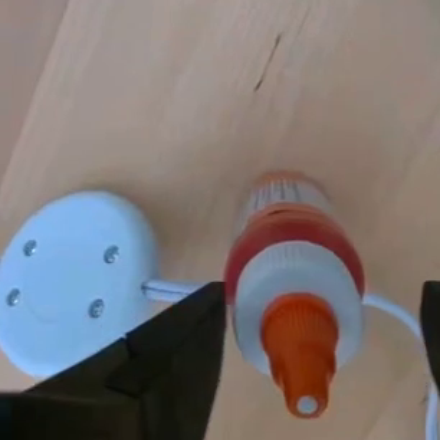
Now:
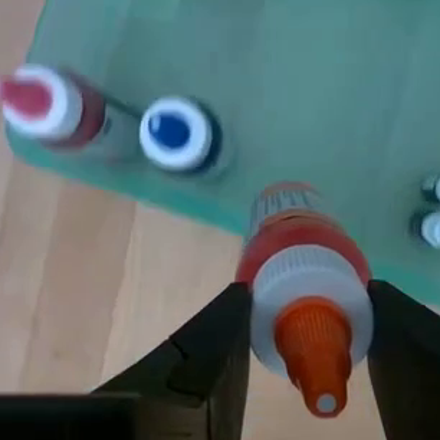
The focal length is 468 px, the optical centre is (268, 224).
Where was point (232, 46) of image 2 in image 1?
out of view
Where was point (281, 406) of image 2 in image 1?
[322, 169]
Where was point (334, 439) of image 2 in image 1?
[385, 240]
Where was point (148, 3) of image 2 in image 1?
out of view
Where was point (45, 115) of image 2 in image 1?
out of view
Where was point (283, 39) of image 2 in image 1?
out of view
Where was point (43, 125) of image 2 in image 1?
out of view
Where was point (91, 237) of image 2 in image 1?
out of view
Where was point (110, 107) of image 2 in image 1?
out of view
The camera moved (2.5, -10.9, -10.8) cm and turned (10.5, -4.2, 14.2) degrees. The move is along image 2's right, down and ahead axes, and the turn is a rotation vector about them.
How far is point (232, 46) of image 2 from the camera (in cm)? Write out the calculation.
Same point in image 1: out of view, so can't triangulate
Depth ~ 27.6 cm
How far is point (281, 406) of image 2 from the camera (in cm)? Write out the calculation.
Same point in image 1: (322, 169)
Lens distortion: small
With the camera's turn undone = (322, 169) rotated by (-10.5, 4.2, -14.2) degrees = (352, 238)
Disparity in y = 238 - 406 = -168 px
Pixels from centre = 238 - 224 = 14 px
Depth = (focal length * move down - pixels from centre * move ahead) / disparity = (468 * (-10.9) - 14 * (-10.8)) / (-168) = (-5101.2 - (-151.2)) / (-168) = -4950 / (-168) = 29.5 cm
